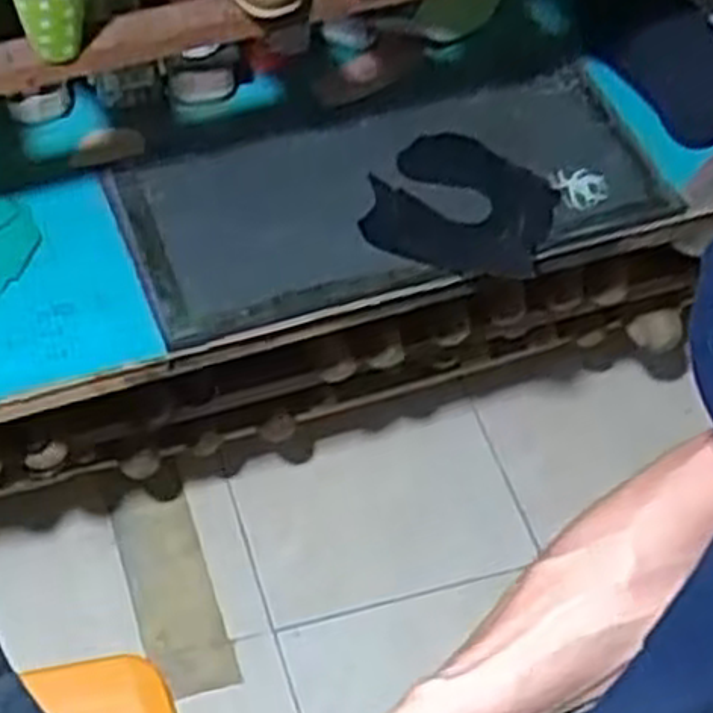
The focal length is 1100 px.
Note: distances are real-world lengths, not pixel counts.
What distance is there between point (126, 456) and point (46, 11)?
69.7 centimetres

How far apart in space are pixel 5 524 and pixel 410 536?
2.001ft

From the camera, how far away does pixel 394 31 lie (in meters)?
1.317

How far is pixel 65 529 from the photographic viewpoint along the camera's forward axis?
159.5cm

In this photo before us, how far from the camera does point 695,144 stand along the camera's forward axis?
51.37 inches

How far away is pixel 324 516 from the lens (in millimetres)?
1685

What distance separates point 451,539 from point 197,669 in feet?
1.430

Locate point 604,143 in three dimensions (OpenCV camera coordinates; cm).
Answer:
(26.0, -22.4, 125.4)

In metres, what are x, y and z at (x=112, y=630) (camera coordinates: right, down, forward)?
(-0.351, 0.396, 1.536)

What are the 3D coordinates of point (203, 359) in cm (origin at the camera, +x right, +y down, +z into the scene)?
(-15.3, 0.4, 109.6)

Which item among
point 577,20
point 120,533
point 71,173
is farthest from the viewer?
point 120,533

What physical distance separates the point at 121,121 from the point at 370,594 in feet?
2.552

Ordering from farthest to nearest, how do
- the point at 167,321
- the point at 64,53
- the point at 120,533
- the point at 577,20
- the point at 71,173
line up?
the point at 120,533
the point at 577,20
the point at 71,173
the point at 167,321
the point at 64,53

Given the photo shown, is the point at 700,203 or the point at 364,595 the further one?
the point at 364,595

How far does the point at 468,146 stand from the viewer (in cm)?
122.8

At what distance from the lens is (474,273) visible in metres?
1.158

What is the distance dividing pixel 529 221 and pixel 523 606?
743 mm

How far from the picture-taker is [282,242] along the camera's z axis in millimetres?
1137

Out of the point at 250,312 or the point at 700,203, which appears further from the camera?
the point at 700,203

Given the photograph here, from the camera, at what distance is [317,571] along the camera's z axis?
1632 mm

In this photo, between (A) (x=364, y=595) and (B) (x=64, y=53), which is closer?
(B) (x=64, y=53)

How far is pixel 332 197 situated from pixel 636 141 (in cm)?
34.2

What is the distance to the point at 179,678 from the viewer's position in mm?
1487
